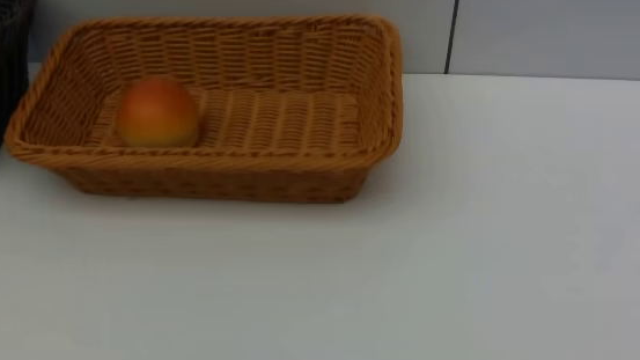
Q: Can u tell how long the tan basket is
Measure in centimetres. Format: JSON
A: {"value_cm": 30.0}
Q: Range to the tan basket, in centimetres? Format: JSON
A: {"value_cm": 53.6}
